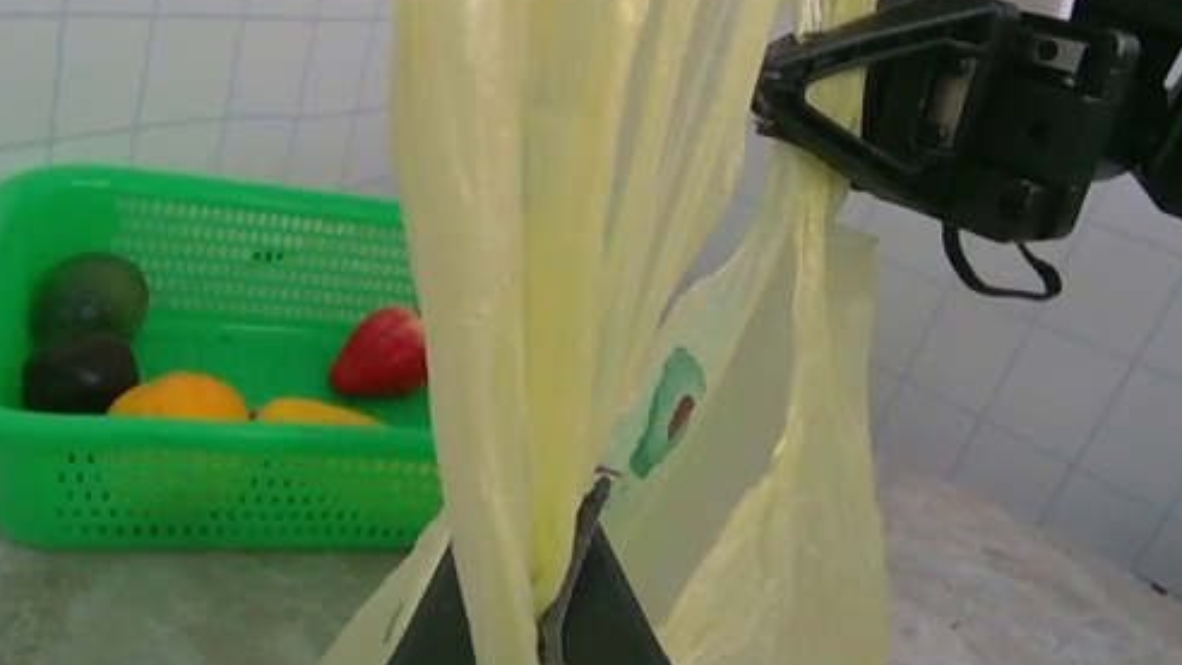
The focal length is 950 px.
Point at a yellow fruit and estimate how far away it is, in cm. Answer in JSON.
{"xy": [186, 392], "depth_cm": 44.5}
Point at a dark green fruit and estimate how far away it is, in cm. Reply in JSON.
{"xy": [94, 291], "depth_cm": 53.1}
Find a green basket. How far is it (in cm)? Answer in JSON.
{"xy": [265, 277], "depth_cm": 62.5}
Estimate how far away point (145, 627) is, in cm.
40.5
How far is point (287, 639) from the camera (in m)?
0.418
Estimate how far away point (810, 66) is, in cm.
25.7
